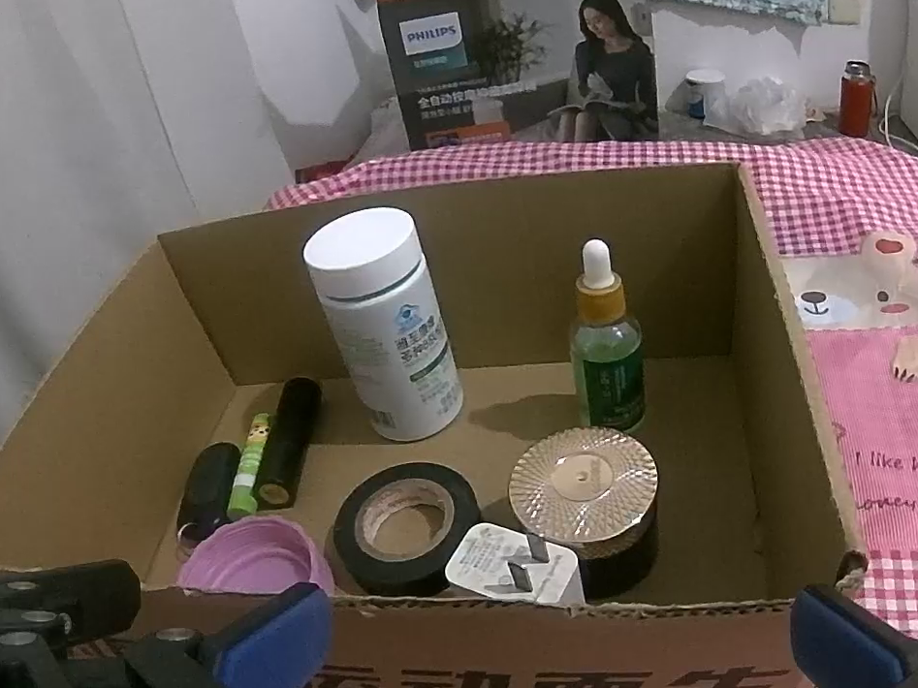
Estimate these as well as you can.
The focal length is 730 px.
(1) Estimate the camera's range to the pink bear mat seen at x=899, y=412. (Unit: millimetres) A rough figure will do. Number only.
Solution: 371
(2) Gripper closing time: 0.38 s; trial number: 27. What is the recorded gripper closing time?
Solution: The recorded gripper closing time is 0.38 s.
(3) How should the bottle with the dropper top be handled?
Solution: It should be gripped gently around its body and kept upright, as it may be breakable and could leak.
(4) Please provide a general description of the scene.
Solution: An open cardboard box holds a variety of small household items, including bottles, a roll of tape and a round jar. It is surrounded by pink checked fabric, and a Philips box stands in the background. Parts of a gripper are visible along the lower edge of the view.
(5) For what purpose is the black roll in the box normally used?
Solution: It is adhesive tape, which is normally used to bind, seal or insulate things.
